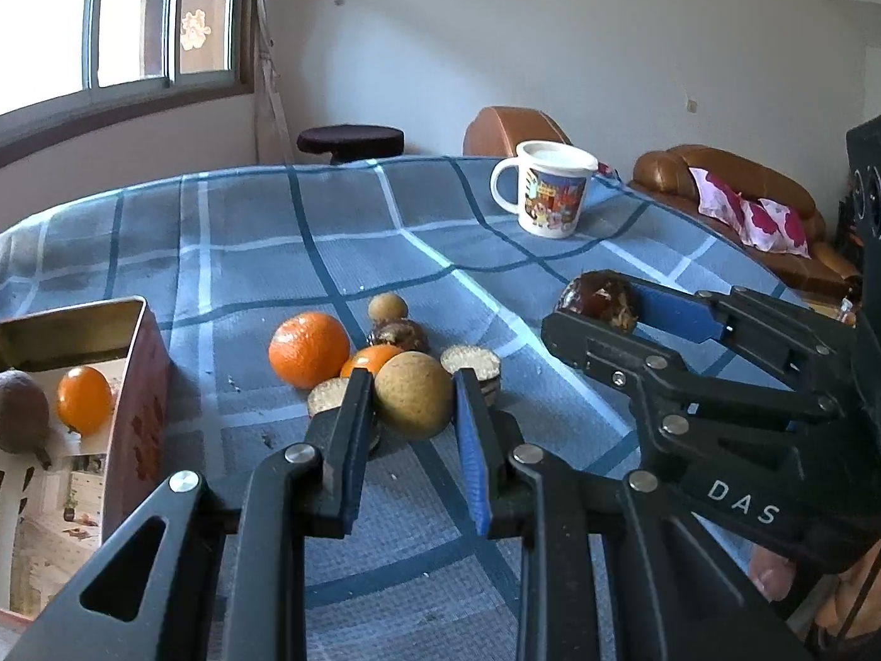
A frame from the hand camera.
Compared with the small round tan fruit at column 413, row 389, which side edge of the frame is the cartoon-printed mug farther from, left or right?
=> Left.
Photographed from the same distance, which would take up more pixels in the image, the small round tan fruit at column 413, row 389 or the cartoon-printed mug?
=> The cartoon-printed mug.
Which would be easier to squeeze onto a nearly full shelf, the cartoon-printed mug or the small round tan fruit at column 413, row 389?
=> The small round tan fruit.
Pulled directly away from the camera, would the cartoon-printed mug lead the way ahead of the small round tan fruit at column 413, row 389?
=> Yes.
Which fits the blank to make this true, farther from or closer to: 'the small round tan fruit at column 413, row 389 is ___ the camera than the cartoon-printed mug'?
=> Closer to.
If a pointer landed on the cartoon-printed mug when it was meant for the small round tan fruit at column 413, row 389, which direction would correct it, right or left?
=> Left.
